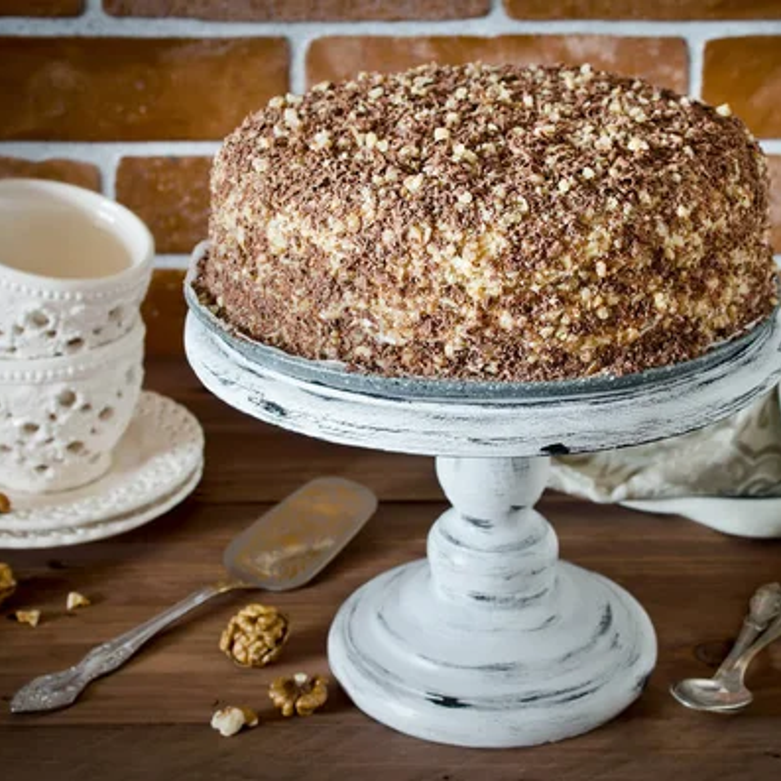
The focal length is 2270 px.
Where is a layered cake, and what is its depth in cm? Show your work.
Position in the image: (488, 223)
Edges: (213, 223), (768, 227)
Size in the image = sqrt((768 - 213)^2 + (227 - 223)^2) = 555 px
True size ≈ 22.1 cm
Depth = focal length * true size / size in the image = 2270 * 22.1 / 555 = 90.4 cm
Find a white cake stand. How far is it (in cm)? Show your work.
Position in the image: (492, 540)
Edges: (191, 292), (646, 681)
Size in the image = sqrt((646 - 191)^2 + (681 - 292)^2) = 599 px
True size ≈ 25.9 cm
Depth = focal length * true size / size in the image = 2270 * 25.9 / 599 = 98.2 cm
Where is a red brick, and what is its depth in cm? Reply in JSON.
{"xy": [87, 85], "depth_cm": 127.2}
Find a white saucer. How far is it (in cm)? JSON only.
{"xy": [60, 514], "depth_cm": 110.5}
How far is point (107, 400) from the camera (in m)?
1.115
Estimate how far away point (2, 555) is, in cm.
109.7
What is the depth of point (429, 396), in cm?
89.0
